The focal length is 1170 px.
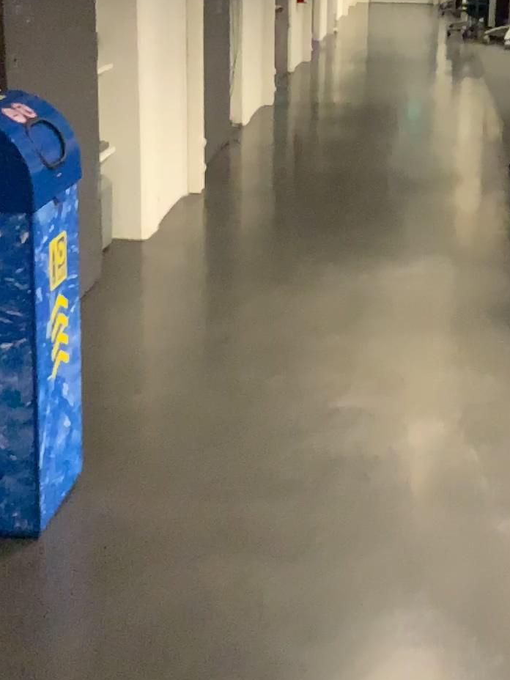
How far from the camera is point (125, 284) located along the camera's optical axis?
502 cm

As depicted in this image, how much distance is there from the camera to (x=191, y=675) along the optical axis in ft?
8.36

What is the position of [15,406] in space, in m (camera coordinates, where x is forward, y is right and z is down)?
(2.99, -0.58, 0.16)

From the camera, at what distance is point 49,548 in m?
3.03

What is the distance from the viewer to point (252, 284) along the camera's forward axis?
501cm

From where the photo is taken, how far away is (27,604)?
9.20 ft

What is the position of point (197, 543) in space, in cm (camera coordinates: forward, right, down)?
(304, -14, 50)

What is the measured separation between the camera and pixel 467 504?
10.5 feet

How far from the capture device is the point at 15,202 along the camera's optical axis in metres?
2.84

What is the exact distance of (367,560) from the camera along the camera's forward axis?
2.96 m

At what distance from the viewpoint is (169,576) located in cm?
290
